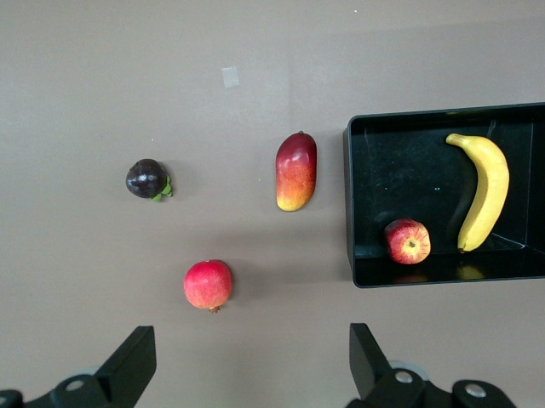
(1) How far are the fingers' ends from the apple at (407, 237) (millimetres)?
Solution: 394 millimetres
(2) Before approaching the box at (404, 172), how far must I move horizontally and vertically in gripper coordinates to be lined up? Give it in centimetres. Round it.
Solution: right 22 centimetres, then up 9 centimetres
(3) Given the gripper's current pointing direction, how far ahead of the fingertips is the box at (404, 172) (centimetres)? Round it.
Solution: 38 centimetres
